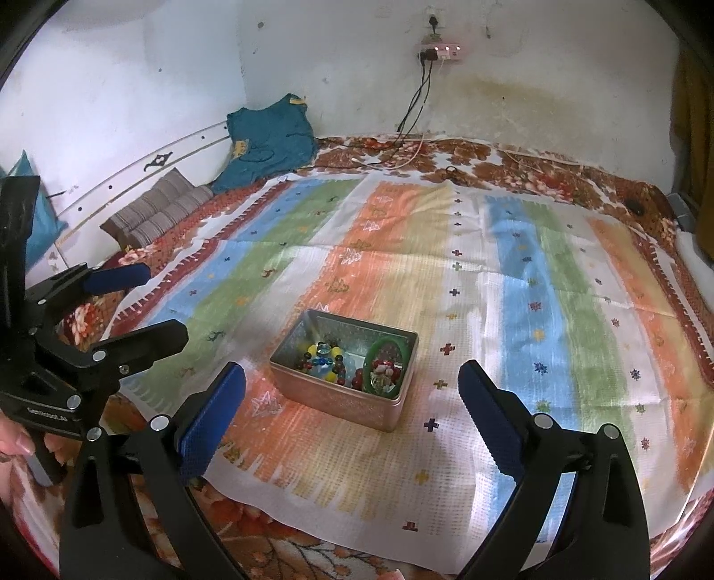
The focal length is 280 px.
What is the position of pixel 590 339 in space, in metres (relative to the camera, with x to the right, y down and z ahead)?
(0.367, 0.074, 0.309)

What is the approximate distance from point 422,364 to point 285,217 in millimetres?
499

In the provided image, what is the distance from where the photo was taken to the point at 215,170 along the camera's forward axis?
1.027 metres

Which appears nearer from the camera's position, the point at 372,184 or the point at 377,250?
the point at 377,250

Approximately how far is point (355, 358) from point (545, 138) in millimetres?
1100

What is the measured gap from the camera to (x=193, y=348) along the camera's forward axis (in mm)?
360

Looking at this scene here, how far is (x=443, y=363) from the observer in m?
0.322

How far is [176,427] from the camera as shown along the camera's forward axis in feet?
0.211

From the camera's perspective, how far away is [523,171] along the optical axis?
2.513 feet

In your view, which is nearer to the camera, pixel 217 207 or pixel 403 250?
pixel 403 250

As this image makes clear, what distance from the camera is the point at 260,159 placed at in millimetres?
932

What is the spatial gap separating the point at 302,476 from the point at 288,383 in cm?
10.2

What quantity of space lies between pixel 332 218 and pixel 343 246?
120 millimetres

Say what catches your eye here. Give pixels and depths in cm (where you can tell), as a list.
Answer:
- green bangle [385, 368]
- copper-coloured metal tin [328, 395]: 25.7 cm

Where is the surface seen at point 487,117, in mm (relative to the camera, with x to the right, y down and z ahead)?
(514, -683, 825)

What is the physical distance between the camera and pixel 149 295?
1.530 ft

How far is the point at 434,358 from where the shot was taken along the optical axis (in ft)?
1.089

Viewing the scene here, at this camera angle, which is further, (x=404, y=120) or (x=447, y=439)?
(x=404, y=120)
